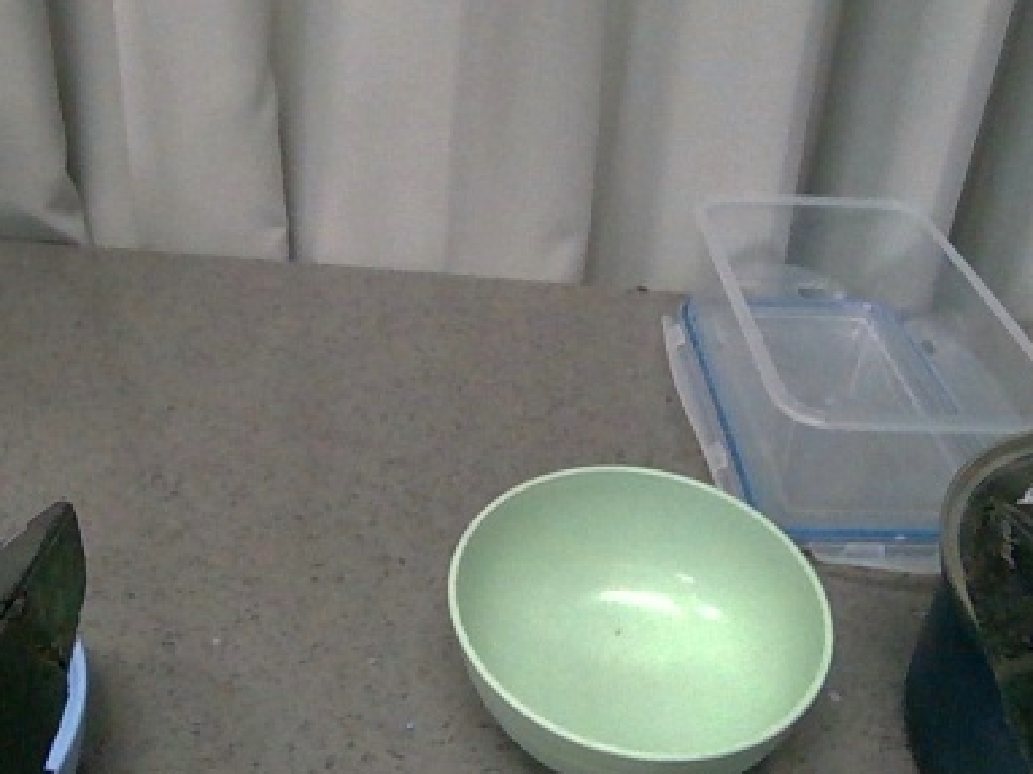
Tell me if the green bowl would slide into a 21 cm opening without touching the sides.

yes

What's the camera's distance to the green bowl (centimetres)? Leave out the unit.

42.9

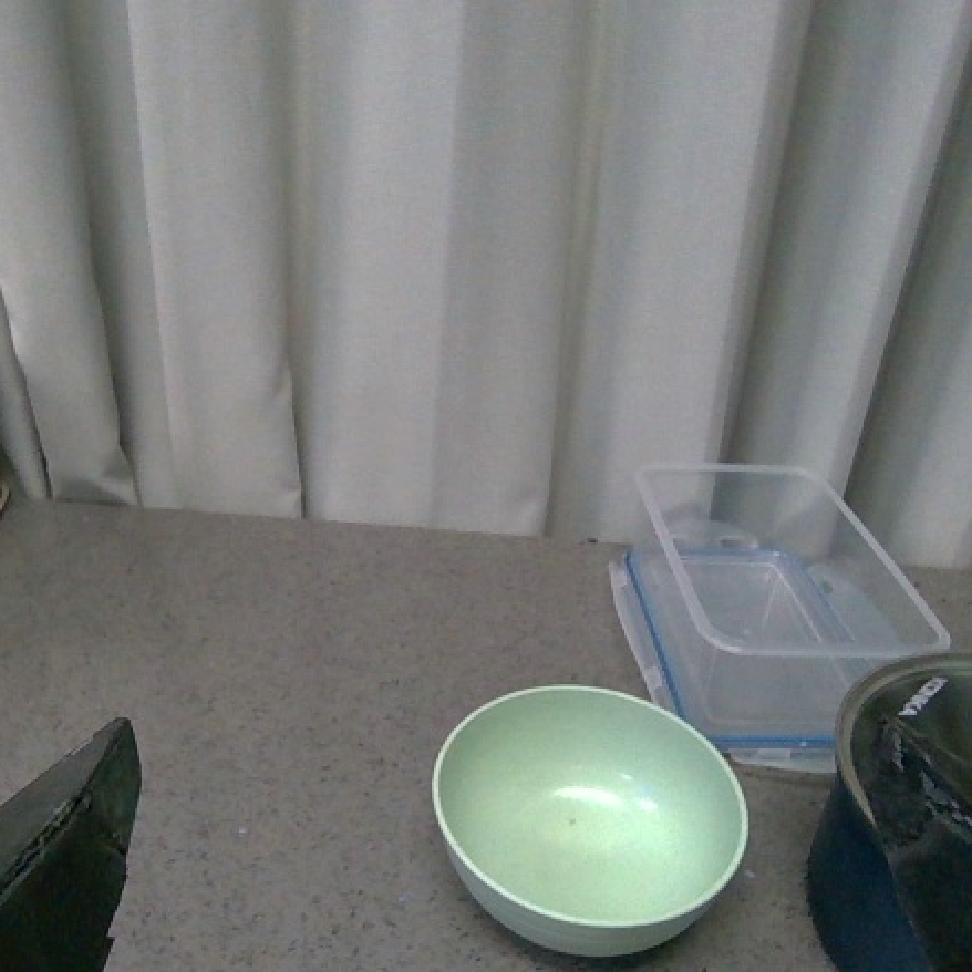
What's the camera's distance to the green bowl (centimetres)? Leave out the unit.

43.1

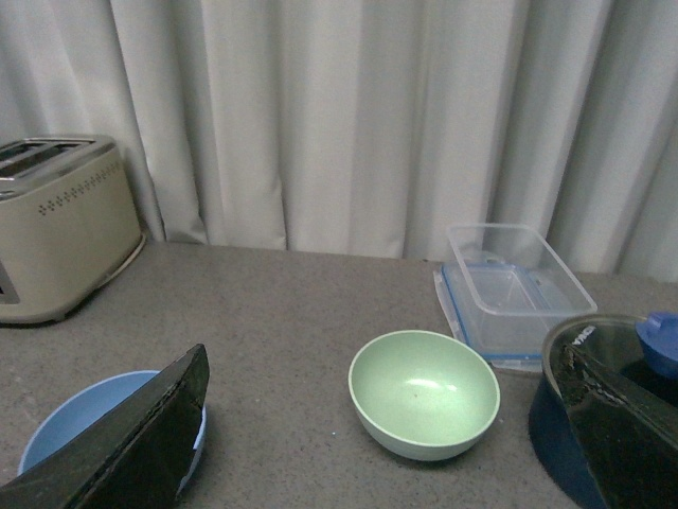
What's the camera's distance to the green bowl at column 425, row 392 (centimetres)? Leave out the unit.

43.0

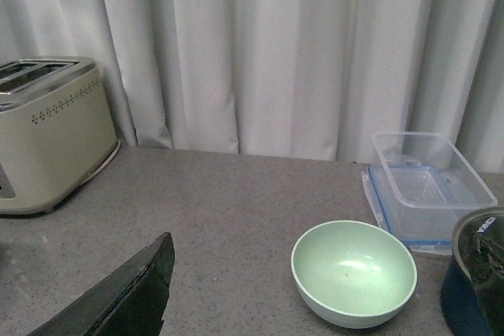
What's the camera's distance to the green bowl (centimetres)? Leave out the unit.

43.1

